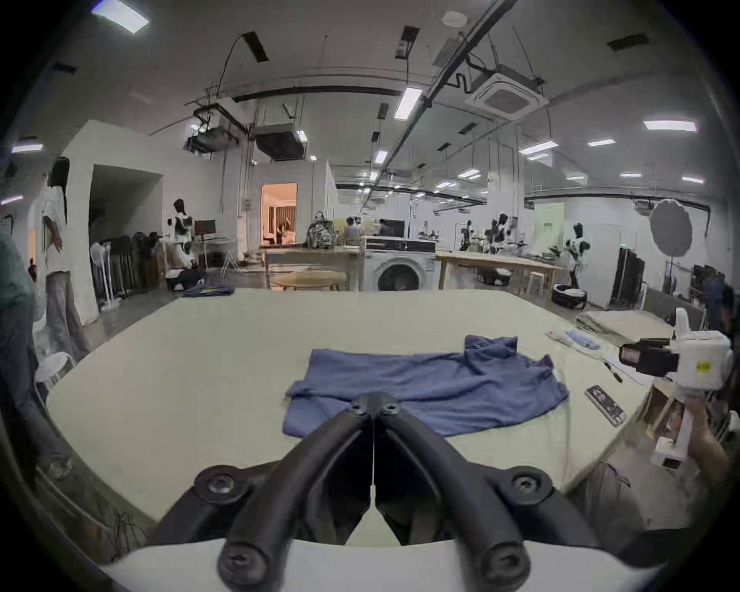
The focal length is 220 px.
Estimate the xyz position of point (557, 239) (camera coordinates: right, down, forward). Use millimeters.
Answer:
(4145, -1277, 3600)

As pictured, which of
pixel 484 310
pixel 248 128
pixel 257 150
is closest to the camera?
pixel 484 310

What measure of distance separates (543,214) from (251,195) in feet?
26.49

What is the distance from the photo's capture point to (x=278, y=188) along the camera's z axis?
584.1 centimetres

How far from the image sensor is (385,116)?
6006 mm

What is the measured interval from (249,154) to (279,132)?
1790mm

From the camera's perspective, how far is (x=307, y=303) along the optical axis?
97.8 cm

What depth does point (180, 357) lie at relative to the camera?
1.472 ft

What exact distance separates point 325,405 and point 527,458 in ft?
1.31

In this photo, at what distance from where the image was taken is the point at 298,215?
603.8 cm

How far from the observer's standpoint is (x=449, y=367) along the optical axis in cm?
53.0

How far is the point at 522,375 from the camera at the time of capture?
46.4 centimetres

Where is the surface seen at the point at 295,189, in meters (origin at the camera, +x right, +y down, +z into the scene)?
(-2.260, -3.227, 5.885)

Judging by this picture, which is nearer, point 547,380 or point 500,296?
point 547,380

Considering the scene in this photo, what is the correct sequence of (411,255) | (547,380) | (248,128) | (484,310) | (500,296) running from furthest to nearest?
1. (248,128)
2. (411,255)
3. (500,296)
4. (484,310)
5. (547,380)

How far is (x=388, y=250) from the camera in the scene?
1.69 metres

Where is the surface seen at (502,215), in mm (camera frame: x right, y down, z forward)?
(2812, -1743, 3951)

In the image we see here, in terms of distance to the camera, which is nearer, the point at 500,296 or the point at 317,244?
the point at 500,296

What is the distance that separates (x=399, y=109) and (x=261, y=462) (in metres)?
4.91

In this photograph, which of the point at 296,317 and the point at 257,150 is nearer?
the point at 296,317

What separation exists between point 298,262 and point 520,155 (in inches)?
308.51

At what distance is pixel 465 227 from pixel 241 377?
7.46 meters

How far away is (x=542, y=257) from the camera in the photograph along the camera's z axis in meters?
3.95
